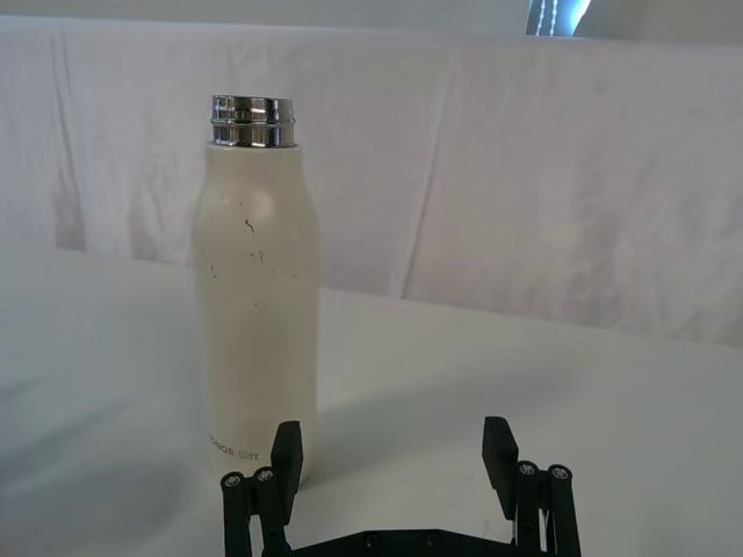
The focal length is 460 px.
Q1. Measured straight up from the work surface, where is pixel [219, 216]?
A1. around 17.1 centimeters

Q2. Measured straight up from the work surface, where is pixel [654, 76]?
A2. around 27.2 centimeters

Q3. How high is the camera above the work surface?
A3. around 22.5 centimeters

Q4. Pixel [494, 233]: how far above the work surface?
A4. around 8.3 centimeters

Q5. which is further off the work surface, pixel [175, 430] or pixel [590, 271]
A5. pixel [590, 271]

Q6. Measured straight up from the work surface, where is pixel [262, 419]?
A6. around 6.0 centimeters

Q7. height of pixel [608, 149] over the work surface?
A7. around 19.4 centimeters

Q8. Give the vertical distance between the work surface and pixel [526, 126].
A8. around 21.3 centimeters

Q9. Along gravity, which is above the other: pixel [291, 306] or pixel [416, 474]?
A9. pixel [291, 306]

